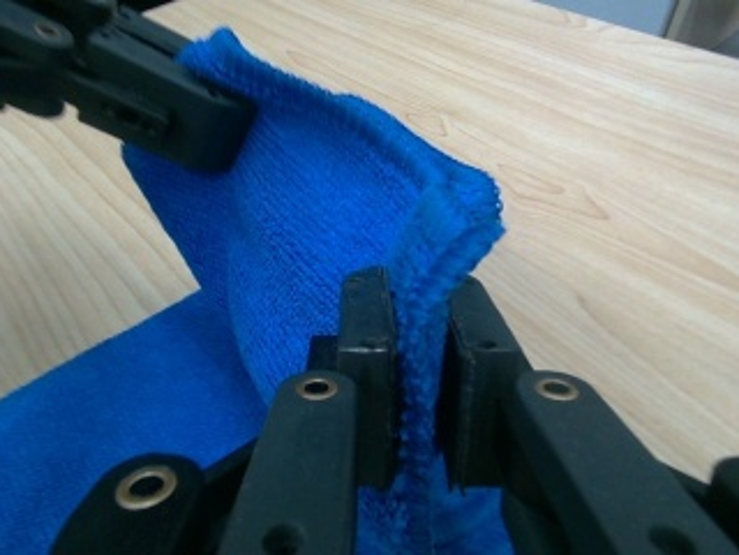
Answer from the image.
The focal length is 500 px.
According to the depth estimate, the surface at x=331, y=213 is 0.104 m from the camera.
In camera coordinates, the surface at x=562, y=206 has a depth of 0.239 m.
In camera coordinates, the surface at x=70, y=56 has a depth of 0.111 m.
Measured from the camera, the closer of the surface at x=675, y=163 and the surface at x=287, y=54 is the surface at x=675, y=163.
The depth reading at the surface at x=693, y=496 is 0.059 m.
